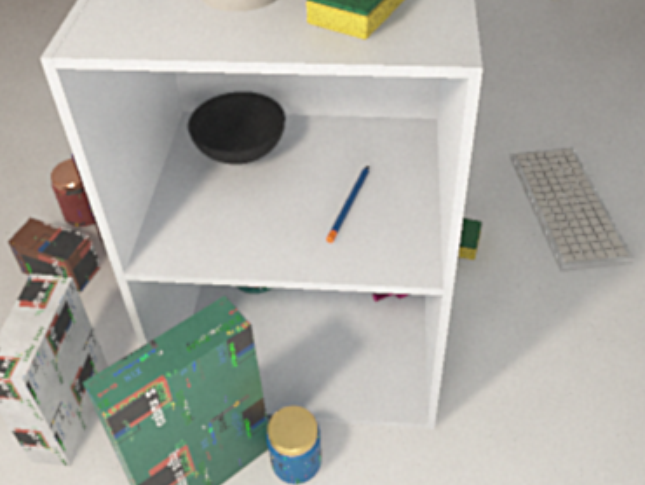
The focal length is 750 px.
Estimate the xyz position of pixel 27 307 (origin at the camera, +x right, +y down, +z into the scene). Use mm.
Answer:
(-391, 86, 1001)

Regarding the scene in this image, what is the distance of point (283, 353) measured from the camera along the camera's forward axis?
1.20 m

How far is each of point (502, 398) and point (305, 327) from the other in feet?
1.06

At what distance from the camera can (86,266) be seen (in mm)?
1298

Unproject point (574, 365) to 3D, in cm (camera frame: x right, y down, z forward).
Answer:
(39.0, 18.9, 117.7)

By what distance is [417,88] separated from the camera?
105.2 centimetres

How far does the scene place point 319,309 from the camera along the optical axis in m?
1.25

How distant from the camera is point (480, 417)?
44.24 inches

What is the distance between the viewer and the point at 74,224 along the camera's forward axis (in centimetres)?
140.1

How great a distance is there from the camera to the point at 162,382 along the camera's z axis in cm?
83.9

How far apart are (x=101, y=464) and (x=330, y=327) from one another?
39.5 centimetres

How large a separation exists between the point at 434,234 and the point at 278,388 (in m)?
0.38

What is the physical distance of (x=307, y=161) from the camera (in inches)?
40.80

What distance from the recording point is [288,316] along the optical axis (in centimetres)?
124.5

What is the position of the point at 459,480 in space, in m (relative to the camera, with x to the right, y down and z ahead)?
(0.189, 0.326, 1.062)

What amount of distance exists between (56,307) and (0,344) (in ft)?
0.26
